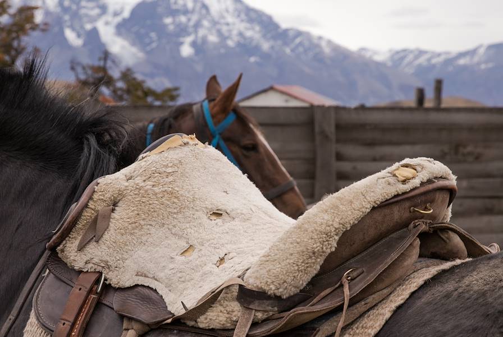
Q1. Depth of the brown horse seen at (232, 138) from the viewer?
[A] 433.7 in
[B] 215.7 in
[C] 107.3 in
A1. [C]

